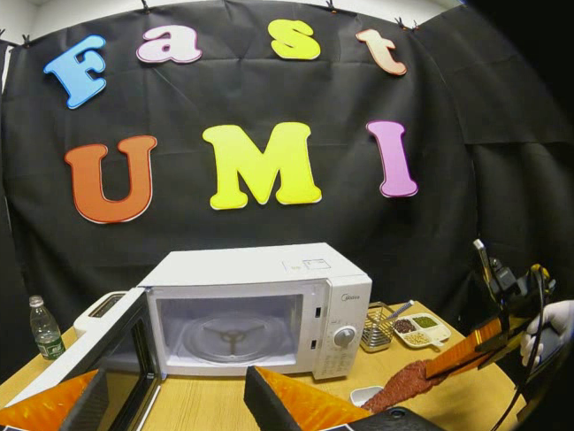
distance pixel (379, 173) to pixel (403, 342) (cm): 57.9
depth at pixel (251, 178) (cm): 84.4
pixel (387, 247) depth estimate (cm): 93.6
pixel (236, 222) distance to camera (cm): 83.3
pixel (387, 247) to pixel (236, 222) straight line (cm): 52.3
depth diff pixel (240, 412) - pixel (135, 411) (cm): 8.3
